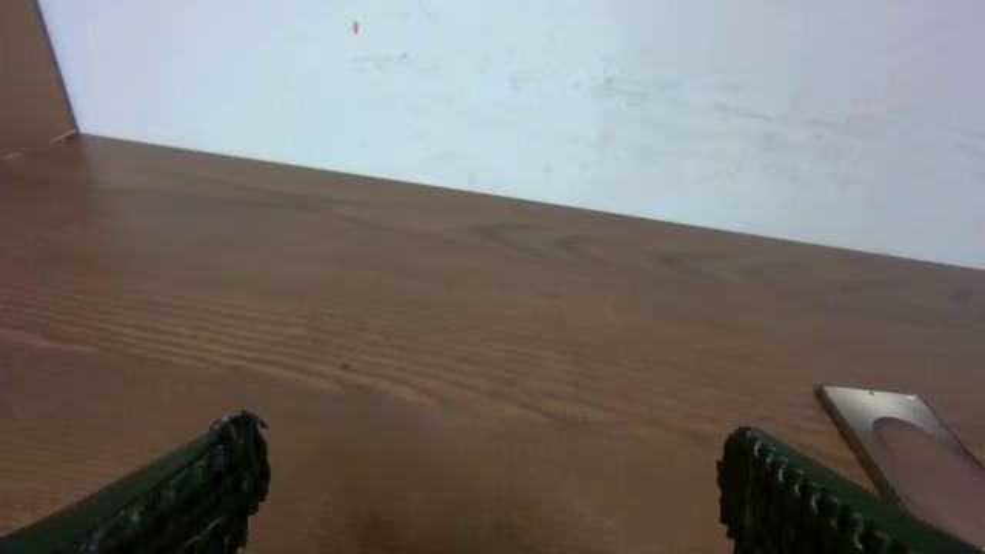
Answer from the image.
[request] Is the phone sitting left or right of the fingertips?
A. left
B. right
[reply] B
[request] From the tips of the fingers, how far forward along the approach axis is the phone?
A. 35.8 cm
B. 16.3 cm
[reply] B
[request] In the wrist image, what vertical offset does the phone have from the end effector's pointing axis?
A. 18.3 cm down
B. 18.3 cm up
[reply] A
